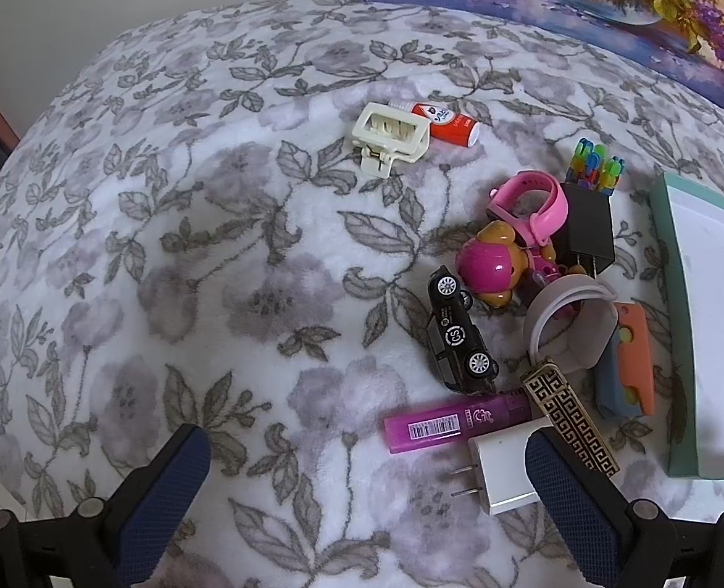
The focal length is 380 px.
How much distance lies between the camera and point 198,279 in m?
0.24

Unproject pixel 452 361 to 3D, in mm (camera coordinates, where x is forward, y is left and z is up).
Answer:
(182, -45, -34)

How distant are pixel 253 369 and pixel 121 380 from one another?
0.10m

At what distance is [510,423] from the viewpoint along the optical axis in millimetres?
181

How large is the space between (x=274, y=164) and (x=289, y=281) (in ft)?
0.34

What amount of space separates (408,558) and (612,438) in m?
0.14

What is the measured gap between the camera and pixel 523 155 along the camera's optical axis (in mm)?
266

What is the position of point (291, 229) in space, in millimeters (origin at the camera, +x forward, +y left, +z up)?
(251, 48, 44)

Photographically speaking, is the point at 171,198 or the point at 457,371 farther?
the point at 171,198

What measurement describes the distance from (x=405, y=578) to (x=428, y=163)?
10.65 inches

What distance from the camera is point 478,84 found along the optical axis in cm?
29.9

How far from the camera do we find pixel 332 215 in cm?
25.4

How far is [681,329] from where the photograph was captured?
0.18m

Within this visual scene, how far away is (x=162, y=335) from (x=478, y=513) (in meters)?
0.22

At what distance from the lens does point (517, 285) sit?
8.42 inches

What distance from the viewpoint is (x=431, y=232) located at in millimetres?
242

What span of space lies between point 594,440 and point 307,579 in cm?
17.1

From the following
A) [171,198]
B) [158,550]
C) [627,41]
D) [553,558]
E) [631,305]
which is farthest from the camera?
[627,41]

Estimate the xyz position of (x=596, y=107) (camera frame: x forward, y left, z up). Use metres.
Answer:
(0.289, -0.230, 0.189)

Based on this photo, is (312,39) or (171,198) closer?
(171,198)

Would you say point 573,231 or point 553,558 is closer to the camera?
point 553,558

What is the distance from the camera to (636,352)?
178 millimetres

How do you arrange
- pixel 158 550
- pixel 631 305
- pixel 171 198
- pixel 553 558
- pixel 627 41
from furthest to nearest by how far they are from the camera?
pixel 627 41 → pixel 171 198 → pixel 631 305 → pixel 553 558 → pixel 158 550
